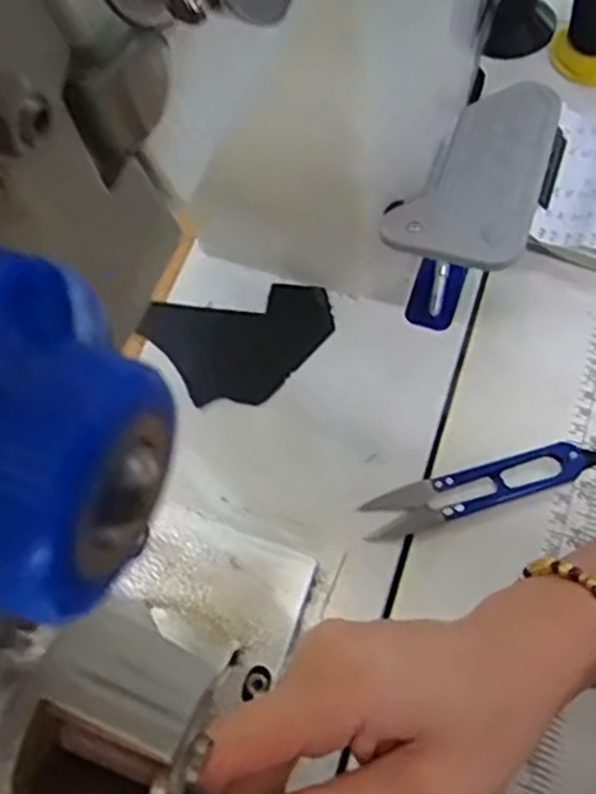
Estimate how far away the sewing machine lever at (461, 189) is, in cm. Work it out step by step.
Edge pixels: (521, 82), (469, 268)
True span ≈ 9.8 cm
Apparent span = √((521 − 469)² + (268 − 82)²) = 193 px
Focal length ≈ 750 px
Distance from the camera = focal length × true span / apparent span = 750 × 9.8 / 193 = 38.1 cm
